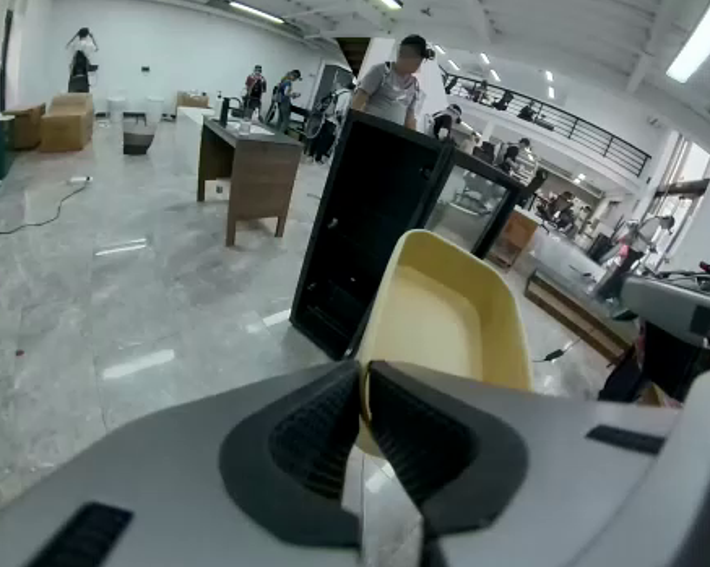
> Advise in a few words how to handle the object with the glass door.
Close the door gently.
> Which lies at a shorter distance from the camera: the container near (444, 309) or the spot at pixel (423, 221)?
the container near (444, 309)
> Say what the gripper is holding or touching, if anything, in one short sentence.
The gripper is pinching the rim of a yellow, open-topped container.
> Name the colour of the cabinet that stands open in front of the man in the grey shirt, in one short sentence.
The cabinet is black.
